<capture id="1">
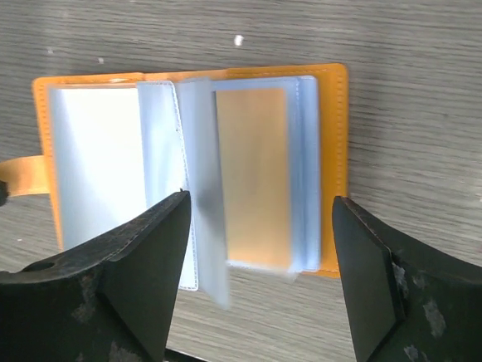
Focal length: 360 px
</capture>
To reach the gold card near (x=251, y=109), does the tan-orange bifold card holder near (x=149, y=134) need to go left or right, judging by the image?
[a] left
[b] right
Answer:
b
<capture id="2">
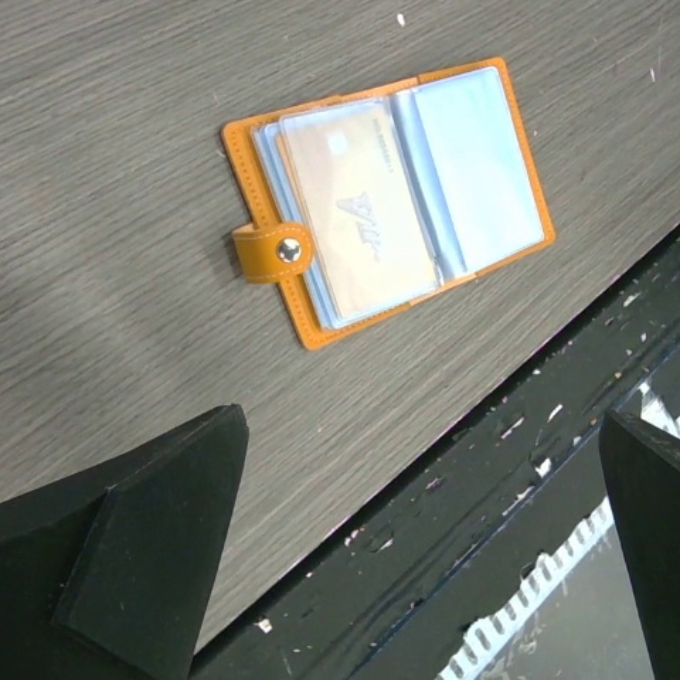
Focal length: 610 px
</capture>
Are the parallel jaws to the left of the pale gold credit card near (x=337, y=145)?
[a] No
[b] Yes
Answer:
a
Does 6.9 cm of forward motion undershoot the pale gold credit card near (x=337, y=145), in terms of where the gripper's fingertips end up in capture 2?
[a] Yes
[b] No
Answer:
a
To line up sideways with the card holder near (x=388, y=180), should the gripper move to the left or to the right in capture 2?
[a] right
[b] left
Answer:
b
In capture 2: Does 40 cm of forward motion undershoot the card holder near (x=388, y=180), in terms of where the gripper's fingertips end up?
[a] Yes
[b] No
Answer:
b
